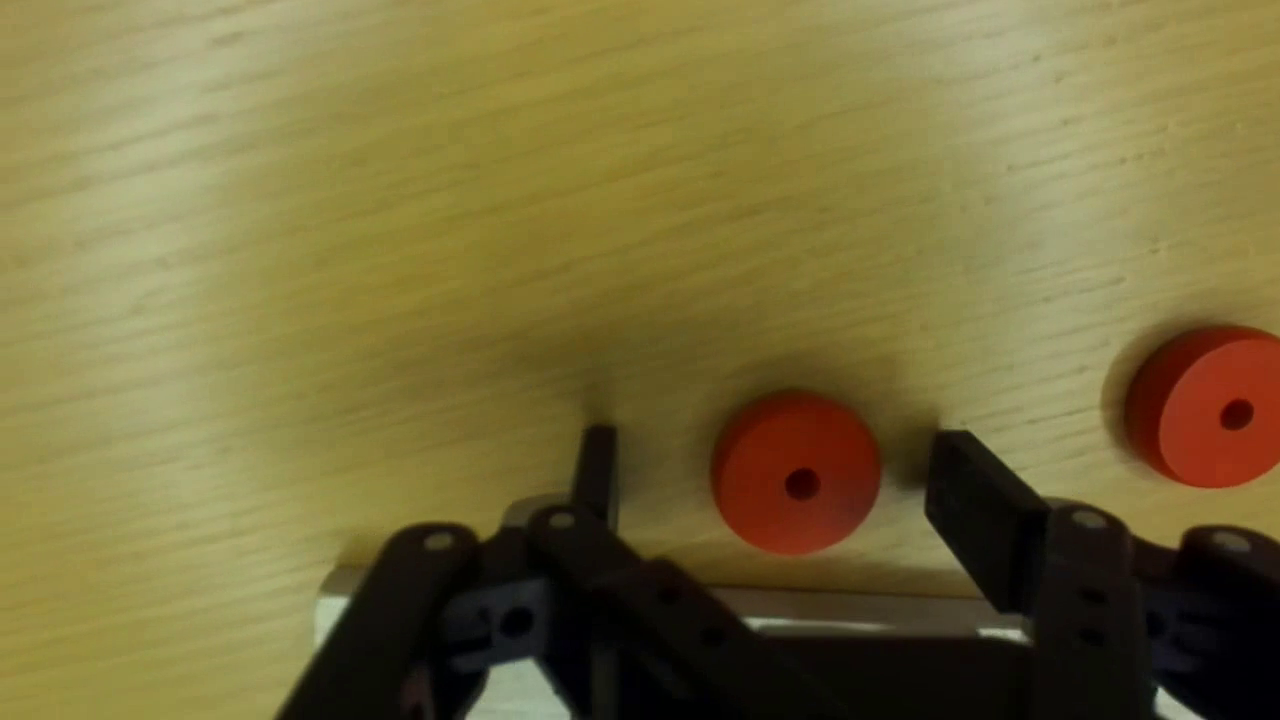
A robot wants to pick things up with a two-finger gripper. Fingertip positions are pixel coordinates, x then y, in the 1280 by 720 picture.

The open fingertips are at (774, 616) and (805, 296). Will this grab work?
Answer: Yes

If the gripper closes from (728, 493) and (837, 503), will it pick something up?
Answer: No

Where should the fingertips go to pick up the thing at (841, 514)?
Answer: [[680, 534], [905, 395]]

